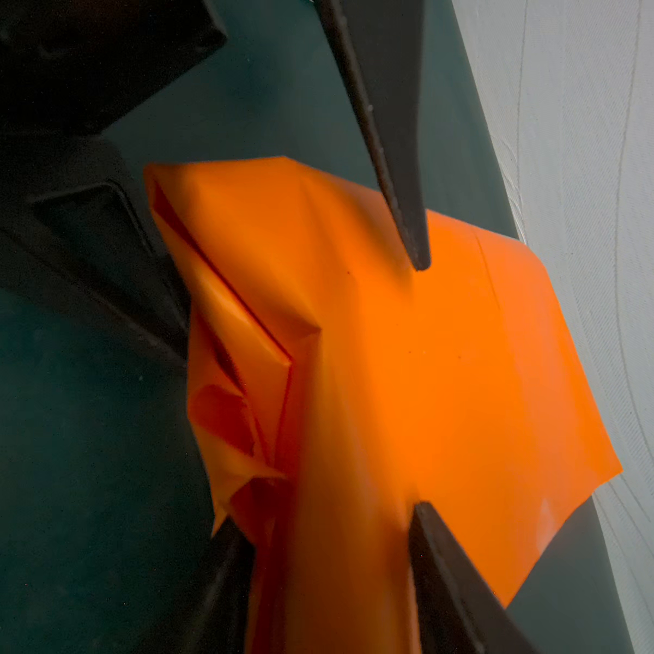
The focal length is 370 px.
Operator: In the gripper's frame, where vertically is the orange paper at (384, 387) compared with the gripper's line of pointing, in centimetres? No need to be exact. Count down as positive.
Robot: -3
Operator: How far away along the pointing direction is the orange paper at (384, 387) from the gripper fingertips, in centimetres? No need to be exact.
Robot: 2
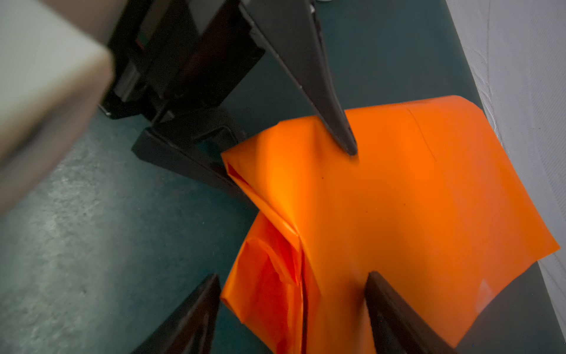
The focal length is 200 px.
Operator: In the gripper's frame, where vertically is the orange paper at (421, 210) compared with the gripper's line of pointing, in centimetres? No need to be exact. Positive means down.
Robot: -1
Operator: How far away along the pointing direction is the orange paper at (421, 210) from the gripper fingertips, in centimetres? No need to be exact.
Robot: 4
